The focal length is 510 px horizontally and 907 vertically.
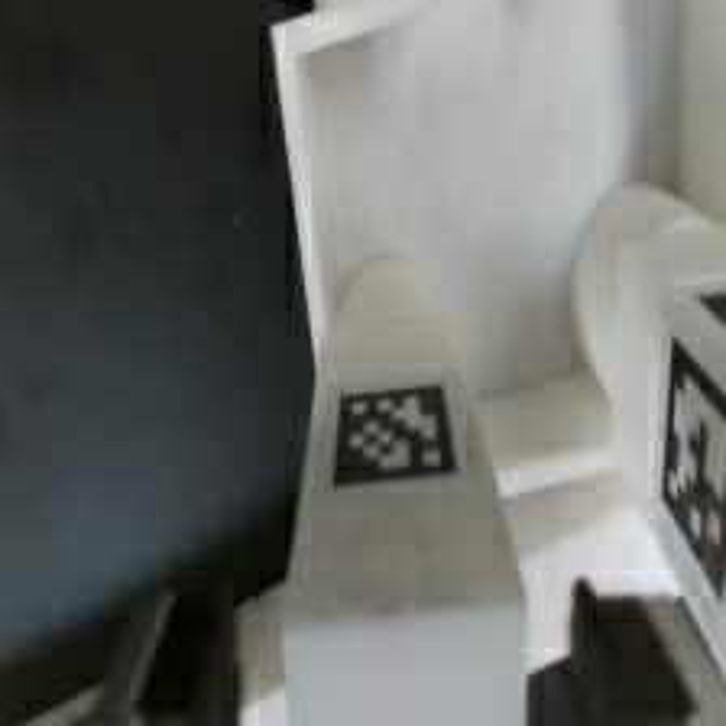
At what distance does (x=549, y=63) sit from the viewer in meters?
0.134

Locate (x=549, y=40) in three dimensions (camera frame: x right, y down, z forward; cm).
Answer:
(4.7, -4.6, 13.3)

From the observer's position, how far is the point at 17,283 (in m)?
0.149

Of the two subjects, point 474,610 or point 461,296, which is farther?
point 461,296

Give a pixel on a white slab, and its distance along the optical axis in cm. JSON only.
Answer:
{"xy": [390, 131], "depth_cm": 13.8}

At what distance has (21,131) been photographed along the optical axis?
14.0 cm

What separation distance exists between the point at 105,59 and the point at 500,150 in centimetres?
10.6

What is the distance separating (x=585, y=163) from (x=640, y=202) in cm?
1.6

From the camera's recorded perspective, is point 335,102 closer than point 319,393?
No

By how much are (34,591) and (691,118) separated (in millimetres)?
214

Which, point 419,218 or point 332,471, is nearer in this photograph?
point 332,471

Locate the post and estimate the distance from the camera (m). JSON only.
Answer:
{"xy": [406, 439], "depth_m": 0.088}

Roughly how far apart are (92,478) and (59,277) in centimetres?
3.7

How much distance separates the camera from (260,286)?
14.9cm

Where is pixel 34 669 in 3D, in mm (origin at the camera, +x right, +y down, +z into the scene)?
(-116, 61, 177)

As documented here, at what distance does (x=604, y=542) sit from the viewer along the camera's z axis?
13.2 centimetres

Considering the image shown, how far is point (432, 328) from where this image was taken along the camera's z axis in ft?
0.377

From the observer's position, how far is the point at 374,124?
13.7 centimetres

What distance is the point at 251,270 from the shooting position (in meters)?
0.148
